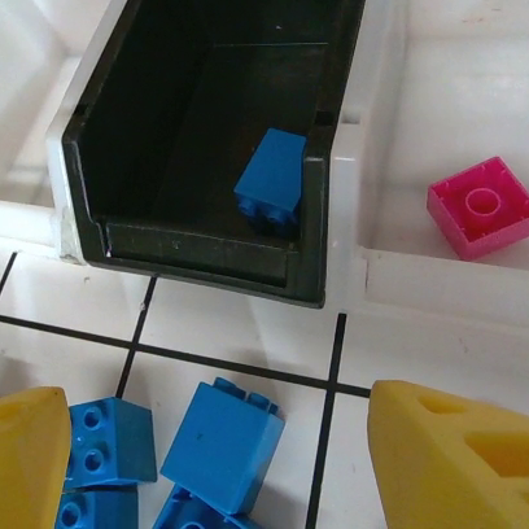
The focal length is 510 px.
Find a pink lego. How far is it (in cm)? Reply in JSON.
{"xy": [482, 210], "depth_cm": 21.5}
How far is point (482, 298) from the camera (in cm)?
18.0
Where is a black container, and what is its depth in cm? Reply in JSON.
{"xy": [228, 48], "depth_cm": 32.7}
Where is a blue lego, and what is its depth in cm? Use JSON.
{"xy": [114, 451], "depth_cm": 19.8}
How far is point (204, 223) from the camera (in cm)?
27.6
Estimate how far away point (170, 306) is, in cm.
26.4
